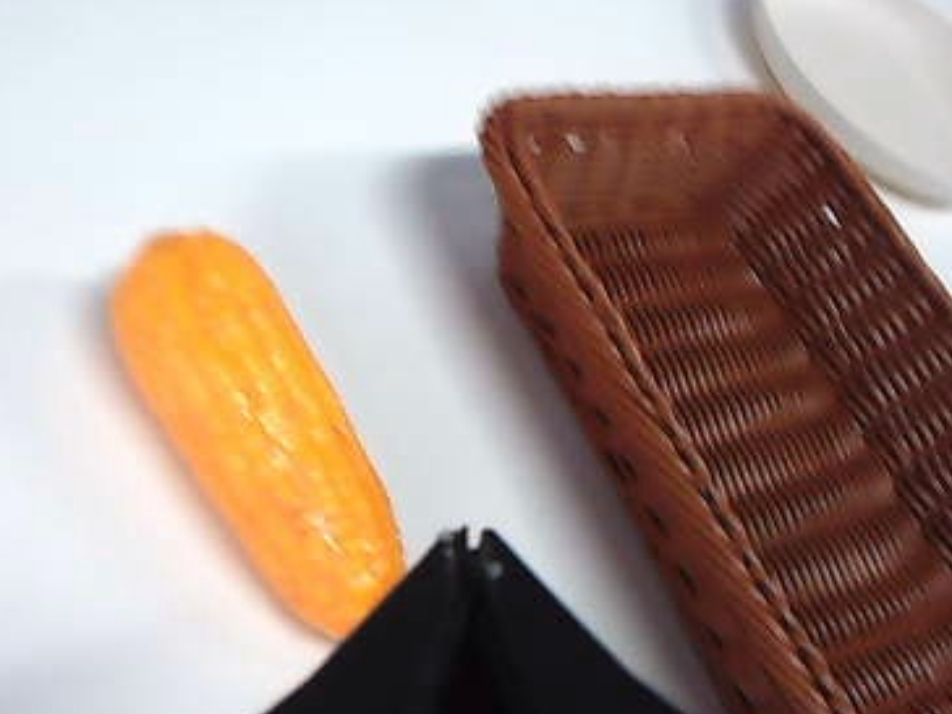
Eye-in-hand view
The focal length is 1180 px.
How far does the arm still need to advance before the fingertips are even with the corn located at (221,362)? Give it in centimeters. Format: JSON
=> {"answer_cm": 18.4}
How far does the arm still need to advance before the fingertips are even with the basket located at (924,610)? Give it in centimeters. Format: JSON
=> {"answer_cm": 25.4}
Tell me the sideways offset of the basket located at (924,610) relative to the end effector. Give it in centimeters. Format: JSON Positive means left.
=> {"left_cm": -16.4}
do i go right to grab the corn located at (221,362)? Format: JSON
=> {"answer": false}
